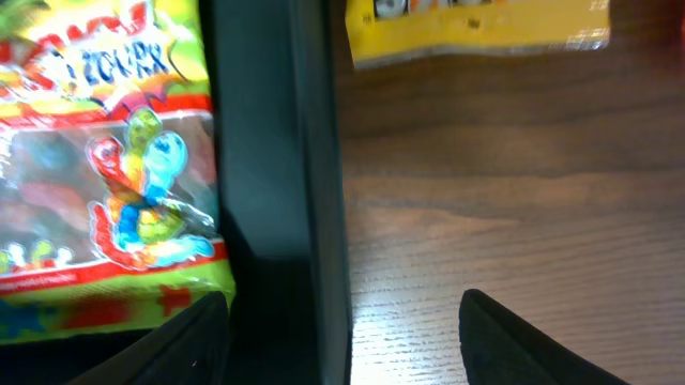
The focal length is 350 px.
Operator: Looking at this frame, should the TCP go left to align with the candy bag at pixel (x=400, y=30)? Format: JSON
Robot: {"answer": false}
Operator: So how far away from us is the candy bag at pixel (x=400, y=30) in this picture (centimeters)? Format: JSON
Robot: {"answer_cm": 14}
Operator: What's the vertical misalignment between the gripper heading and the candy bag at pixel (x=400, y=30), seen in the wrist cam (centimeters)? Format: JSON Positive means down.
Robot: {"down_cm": -7}
